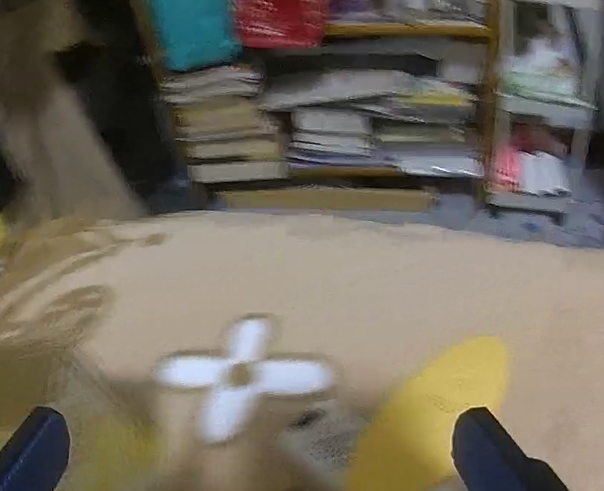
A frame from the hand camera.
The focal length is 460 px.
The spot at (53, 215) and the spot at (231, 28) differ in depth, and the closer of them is the spot at (231, 28).
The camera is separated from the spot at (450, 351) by 0.264 metres.
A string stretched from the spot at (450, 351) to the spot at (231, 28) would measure 0.724 metres.
